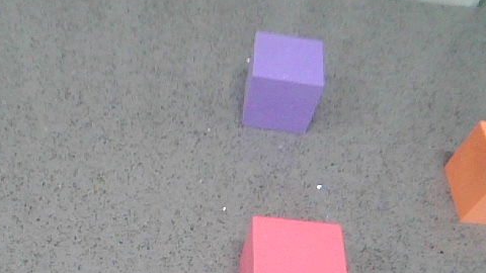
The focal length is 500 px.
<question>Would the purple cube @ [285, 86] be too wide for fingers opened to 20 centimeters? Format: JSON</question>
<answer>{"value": false}</answer>
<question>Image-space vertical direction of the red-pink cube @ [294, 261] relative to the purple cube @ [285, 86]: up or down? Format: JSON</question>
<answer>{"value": "down"}</answer>
